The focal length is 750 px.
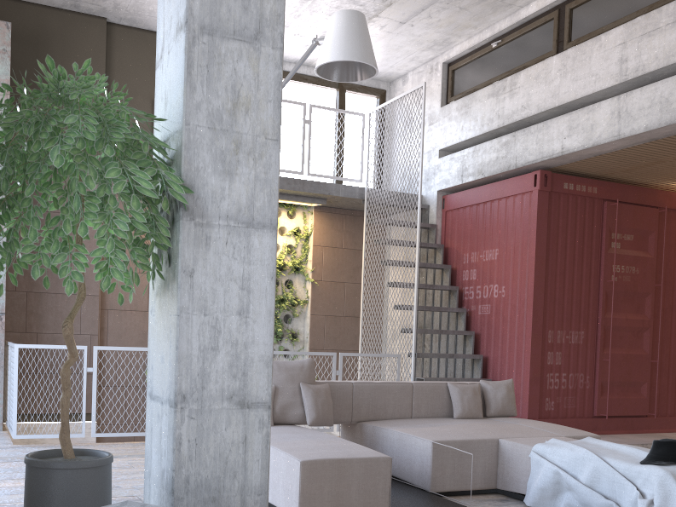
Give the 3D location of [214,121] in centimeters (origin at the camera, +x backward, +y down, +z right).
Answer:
(-300, -51, -48)

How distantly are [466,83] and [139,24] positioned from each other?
14.2 feet

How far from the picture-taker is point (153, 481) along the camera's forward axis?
305cm

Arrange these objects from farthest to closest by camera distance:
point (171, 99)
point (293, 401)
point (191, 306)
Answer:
point (293, 401) → point (171, 99) → point (191, 306)

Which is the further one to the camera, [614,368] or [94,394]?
[614,368]

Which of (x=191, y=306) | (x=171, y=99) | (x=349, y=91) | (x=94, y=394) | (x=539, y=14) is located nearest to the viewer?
(x=191, y=306)

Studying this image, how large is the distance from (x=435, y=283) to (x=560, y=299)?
1920 mm

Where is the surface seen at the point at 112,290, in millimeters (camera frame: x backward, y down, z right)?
(-3209, 157, -980)

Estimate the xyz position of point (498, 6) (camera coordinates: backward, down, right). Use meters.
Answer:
(-9.38, -2.85, 1.86)

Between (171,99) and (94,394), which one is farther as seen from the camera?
(94,394)

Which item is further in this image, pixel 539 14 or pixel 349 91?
pixel 349 91

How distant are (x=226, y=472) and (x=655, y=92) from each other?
20.4 ft

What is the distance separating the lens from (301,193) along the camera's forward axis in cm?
1021

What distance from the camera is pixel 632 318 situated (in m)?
9.50

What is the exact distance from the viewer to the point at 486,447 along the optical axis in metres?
5.65

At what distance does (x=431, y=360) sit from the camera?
406 inches

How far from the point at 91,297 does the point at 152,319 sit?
658 centimetres

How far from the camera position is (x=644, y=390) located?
31.3 feet

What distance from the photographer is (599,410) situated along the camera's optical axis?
9149mm

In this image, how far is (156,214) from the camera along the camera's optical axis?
2855 millimetres

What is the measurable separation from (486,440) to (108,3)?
7.03 metres

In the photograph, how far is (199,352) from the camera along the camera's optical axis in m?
2.88

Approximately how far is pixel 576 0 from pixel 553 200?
213cm
